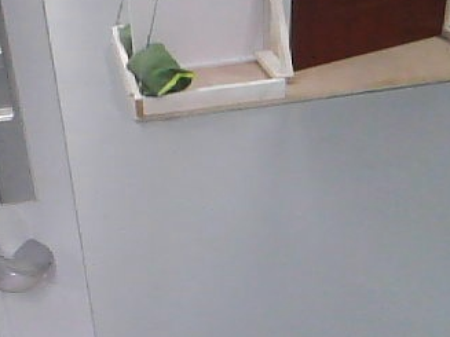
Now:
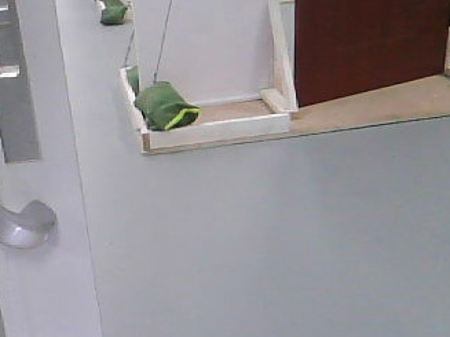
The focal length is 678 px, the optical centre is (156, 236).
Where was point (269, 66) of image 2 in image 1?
[264, 27]
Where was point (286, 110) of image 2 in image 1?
[282, 75]
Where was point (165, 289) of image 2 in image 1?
[158, 265]
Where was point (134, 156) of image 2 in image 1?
[126, 123]
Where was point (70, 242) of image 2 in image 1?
[67, 280]
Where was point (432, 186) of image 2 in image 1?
[427, 157]
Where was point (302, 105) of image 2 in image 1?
[297, 68]
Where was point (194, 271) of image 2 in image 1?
[187, 246]
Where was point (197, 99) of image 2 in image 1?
[191, 61]
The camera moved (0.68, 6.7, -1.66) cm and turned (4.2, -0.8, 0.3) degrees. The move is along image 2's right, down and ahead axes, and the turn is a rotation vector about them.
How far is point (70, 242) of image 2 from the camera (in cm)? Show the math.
Same point in image 1: (67, 280)
Lens distortion: small
Corrected for the turn = (67, 280) rotated by (-4.2, 0.8, -0.3) degrees = (76, 331)
Disparity in y = 331 - 242 = 89 px
Pixels from centre = 331 - 236 = 95 px
Depth = (focal length * move down - pixels from centre * move ahead) / disparity = (678 * 6.7 - 95 * (-1.66)) / 89 = (4542.6 - (-157.7)) / 89 = 4700.3 / 89 = 52.8 cm
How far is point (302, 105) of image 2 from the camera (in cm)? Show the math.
Same point in image 1: (297, 68)
Lens distortion: small
Corrected for the turn = (297, 68) rotated by (-4.2, 0.8, -0.3) degrees = (304, 119)
Disparity in y = 119 - 105 = 14 px
Pixels from centre = 119 - 236 = -117 px
Depth = (focal length * move down - pixels from centre * move ahead) / disparity = (678 * 6.7 - (-117) * (-1.66)) / 14 = (4542.6 - 194.22) / 14 = 4348.38 / 14 = 310.6 cm
